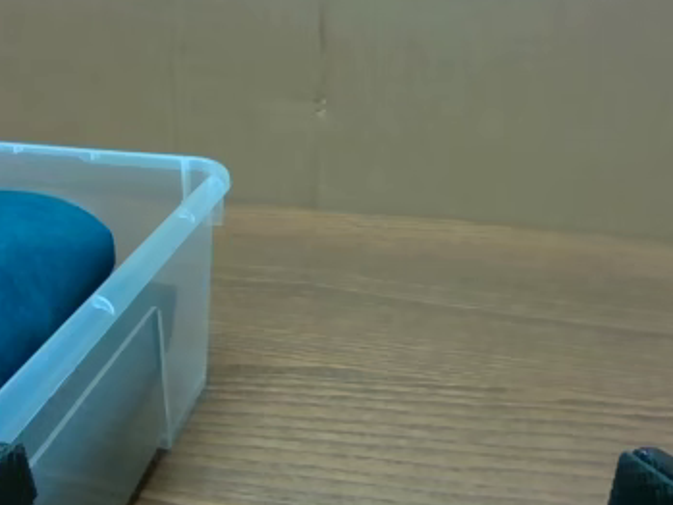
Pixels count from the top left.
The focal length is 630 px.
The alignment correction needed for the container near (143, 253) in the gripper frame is 7 cm left and 4 cm down.
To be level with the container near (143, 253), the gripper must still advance 16 cm.
